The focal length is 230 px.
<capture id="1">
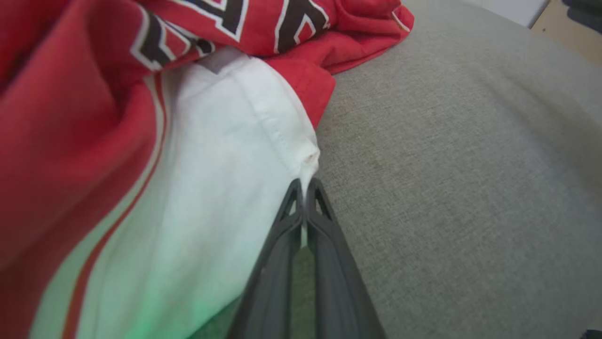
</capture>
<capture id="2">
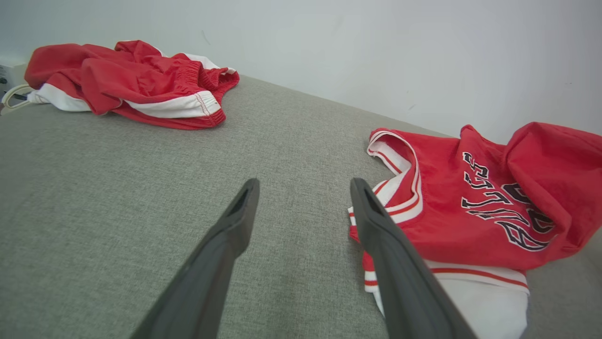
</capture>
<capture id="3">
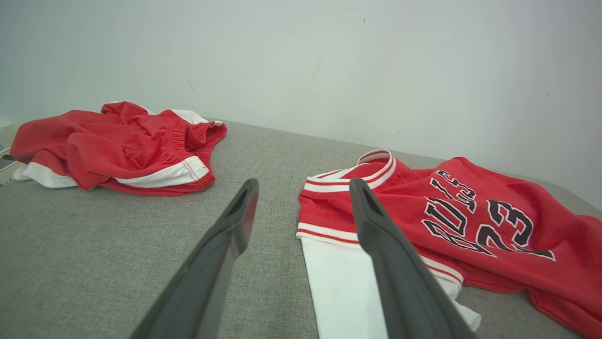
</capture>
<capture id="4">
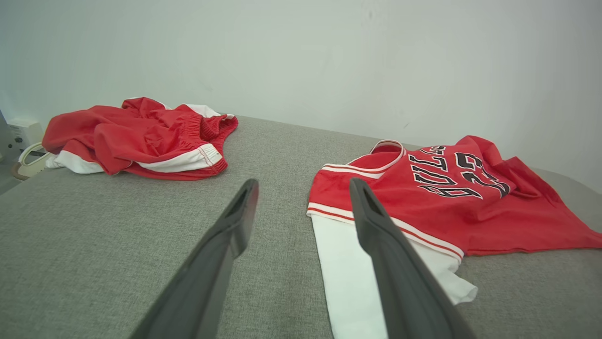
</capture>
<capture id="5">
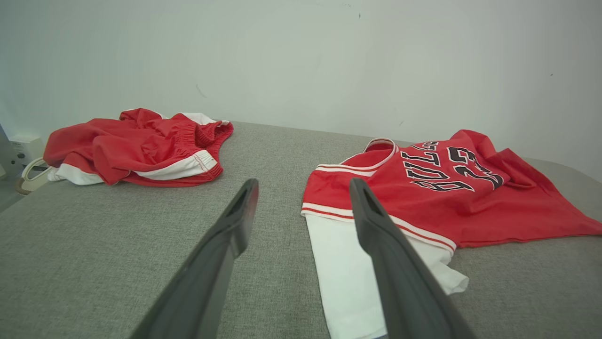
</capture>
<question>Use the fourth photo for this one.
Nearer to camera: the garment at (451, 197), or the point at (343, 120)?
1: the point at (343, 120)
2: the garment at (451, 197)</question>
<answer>2</answer>
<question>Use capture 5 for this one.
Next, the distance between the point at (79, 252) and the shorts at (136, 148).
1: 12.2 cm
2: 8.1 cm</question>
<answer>1</answer>
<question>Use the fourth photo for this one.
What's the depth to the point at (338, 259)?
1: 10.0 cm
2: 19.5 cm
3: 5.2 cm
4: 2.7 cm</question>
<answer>2</answer>
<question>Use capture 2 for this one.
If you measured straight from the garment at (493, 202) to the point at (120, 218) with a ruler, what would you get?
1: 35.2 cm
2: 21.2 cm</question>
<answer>1</answer>
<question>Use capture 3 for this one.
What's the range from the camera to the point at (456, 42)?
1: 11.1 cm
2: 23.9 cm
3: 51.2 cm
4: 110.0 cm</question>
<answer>3</answer>
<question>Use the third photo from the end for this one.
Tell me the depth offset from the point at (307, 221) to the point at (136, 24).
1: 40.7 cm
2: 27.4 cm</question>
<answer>2</answer>
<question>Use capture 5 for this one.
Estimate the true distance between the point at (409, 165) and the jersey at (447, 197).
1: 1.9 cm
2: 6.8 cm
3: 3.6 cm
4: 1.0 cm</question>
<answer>2</answer>
